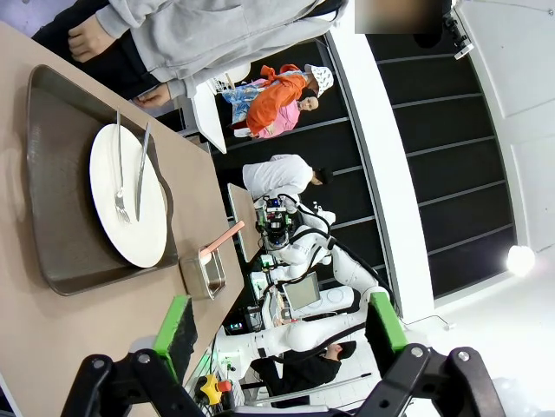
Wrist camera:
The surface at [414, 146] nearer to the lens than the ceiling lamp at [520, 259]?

No

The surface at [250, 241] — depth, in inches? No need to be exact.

Around 98 in.

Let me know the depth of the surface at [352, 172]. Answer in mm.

It's roughly 4651 mm from the lens.

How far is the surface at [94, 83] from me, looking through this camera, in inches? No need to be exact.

That's 18 in.

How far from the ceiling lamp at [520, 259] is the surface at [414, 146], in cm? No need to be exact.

About 255 cm.

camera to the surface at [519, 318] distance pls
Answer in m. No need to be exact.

It's 3.37 m away.

